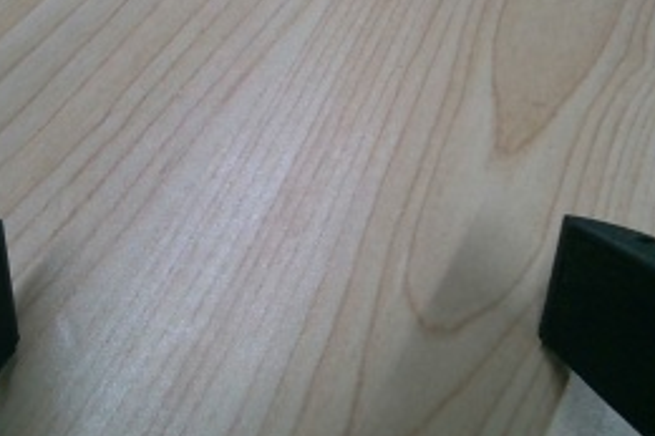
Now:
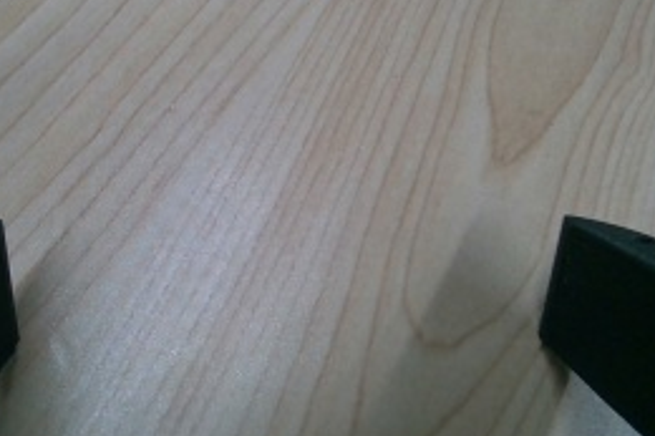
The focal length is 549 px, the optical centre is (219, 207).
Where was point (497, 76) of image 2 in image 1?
[502, 68]
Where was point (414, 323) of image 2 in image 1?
[415, 308]
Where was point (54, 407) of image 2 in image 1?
[59, 382]
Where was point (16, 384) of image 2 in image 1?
[22, 359]
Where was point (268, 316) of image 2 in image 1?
[271, 298]
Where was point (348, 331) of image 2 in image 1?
[350, 314]
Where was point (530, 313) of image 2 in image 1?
[530, 301]
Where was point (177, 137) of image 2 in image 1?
[184, 122]
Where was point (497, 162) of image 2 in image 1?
[500, 152]
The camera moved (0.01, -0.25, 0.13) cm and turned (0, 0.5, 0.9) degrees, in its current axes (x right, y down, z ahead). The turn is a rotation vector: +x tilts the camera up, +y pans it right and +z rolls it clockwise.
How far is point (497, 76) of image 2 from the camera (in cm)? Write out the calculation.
In image 1: (502, 68)
Lens distortion: small
With the camera's turn undone = (502, 68) rotated by (0, -0.5, -0.9) degrees = (494, 64)
Disparity in y = 64 - 76 = -12 px
Pixels from centre = 64 - 207 = -143 px
Depth = (focal length * move down - pixels from centre * move ahead) / disparity = (549 * (-0.25) - (-143) * 0.13) / (-12) = (-137.25 - (-18.59)) / (-12) = -118.66 / (-12) = 9.9 cm
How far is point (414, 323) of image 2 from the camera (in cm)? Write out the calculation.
In image 1: (415, 308)
Lens distortion: small
With the camera's turn undone = (415, 308) rotated by (0, -0.5, -0.9) degrees = (411, 305)
Disparity in y = 305 - 323 = -18 px
Pixels from centre = 305 - 207 = 98 px
Depth = (focal length * move down - pixels from centre * move ahead) / disparity = (549 * (-0.25) - 98 * 0.13) / (-18) = (-137.25 - 12.74) / (-18) = -149.99 / (-18) = 8.3 cm
